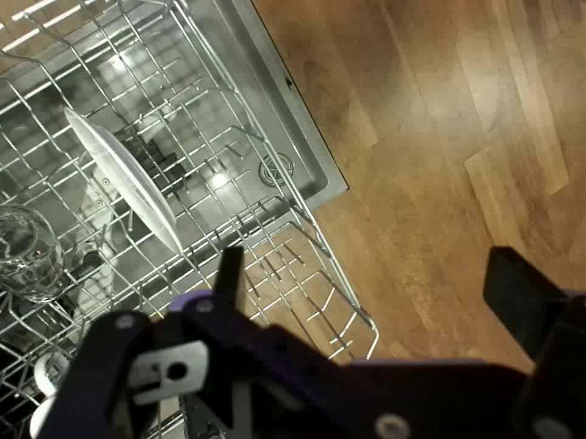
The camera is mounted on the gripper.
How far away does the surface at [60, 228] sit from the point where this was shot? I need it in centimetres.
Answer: 57.9 cm.
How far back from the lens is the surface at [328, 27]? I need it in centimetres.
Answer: Around 118.6 cm.
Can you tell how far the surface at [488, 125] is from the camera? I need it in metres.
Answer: 1.413 m.
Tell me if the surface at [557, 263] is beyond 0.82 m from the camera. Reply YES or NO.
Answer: YES
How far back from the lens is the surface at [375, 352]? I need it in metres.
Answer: Looks like 1.549 m.
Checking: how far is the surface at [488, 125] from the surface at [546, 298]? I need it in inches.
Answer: About 56.3 in.
